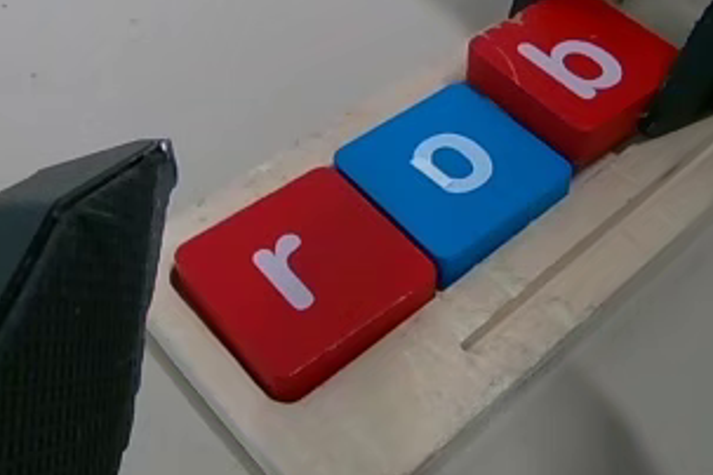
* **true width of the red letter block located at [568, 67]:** 0.032 m
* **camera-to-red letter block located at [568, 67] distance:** 0.172 m
